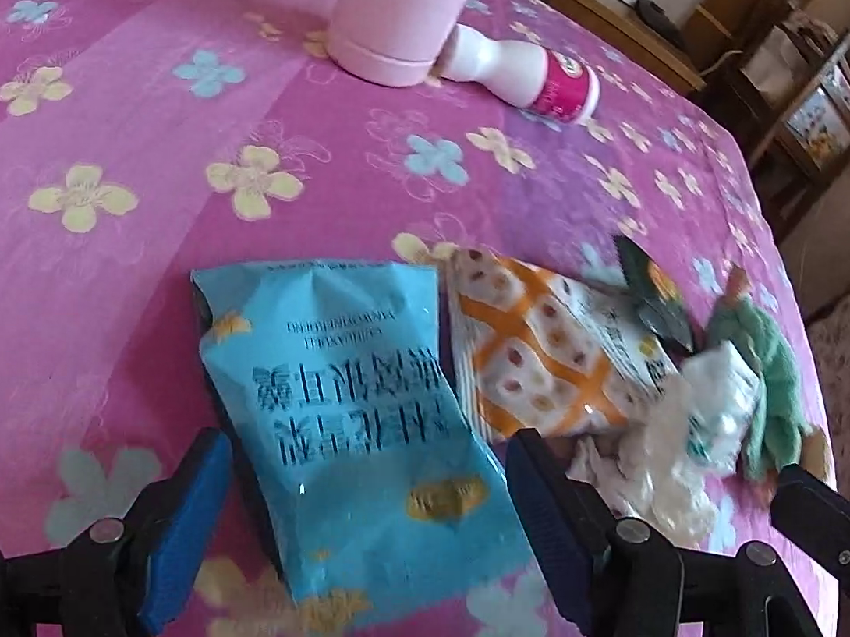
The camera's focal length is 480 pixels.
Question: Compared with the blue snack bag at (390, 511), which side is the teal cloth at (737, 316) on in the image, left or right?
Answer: right

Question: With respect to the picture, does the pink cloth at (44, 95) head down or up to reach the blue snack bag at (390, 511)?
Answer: down

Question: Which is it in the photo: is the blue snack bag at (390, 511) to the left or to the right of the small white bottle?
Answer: left

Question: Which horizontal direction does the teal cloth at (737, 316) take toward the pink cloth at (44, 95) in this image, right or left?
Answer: left

